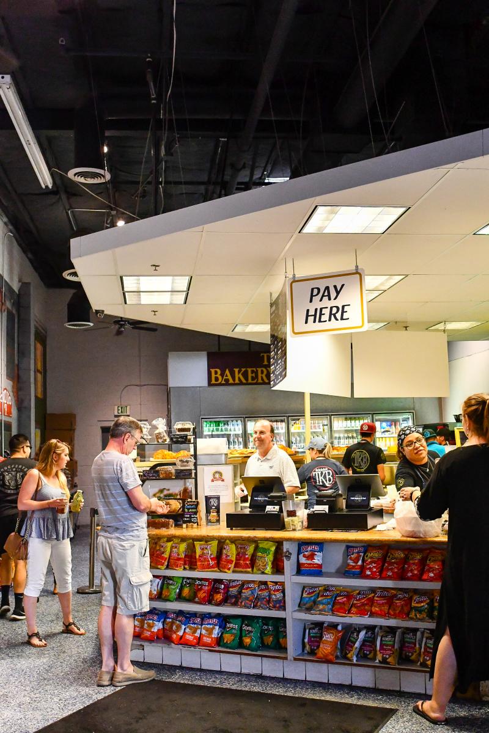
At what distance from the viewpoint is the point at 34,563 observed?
5277mm

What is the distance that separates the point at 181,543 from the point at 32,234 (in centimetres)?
847

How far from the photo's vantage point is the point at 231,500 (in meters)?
5.74

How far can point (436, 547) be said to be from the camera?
4191 mm

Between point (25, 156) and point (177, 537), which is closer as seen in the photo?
point (177, 537)

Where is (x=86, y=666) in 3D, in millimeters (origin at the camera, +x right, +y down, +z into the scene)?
(-1114, 2118, 4656)

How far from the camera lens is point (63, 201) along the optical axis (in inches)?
397

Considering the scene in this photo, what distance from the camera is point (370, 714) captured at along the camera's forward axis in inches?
145

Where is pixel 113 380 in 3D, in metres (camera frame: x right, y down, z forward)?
(-2.95, 0.31, 14.92)

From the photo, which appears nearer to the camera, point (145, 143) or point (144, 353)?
point (145, 143)

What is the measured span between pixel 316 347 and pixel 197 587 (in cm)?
392

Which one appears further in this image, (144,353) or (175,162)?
(144,353)

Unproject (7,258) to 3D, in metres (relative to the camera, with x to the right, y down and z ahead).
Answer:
(-3.73, -1.70, 10.37)

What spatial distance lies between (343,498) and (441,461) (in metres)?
1.41

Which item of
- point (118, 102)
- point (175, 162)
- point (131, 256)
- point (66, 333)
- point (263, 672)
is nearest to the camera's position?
point (263, 672)

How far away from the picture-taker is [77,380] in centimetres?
1484

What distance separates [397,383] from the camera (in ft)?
29.3

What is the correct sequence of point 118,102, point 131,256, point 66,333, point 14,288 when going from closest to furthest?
1. point 131,256
2. point 118,102
3. point 14,288
4. point 66,333

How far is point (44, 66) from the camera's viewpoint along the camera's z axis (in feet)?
23.0

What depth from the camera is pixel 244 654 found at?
441 cm

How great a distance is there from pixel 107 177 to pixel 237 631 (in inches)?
185

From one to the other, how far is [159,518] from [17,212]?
7.12m

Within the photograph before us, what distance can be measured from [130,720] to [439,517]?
2.07 m
